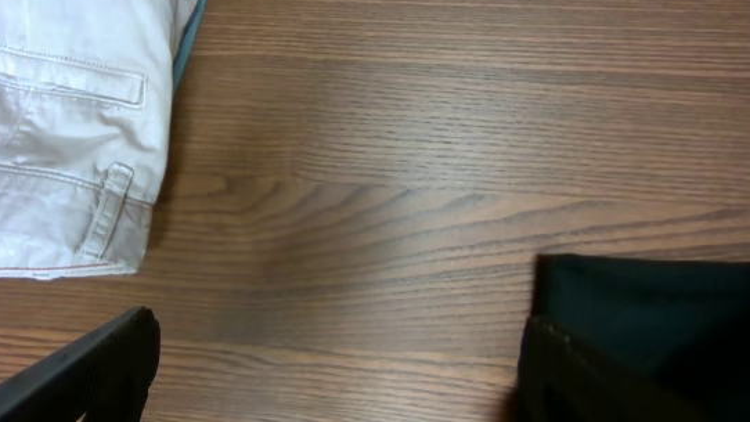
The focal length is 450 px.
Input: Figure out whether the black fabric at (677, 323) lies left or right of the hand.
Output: Right
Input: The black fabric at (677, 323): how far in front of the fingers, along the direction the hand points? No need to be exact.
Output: 17 centimeters
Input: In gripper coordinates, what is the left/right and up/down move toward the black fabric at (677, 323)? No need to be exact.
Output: Right by 24 centimeters, then down by 17 centimeters
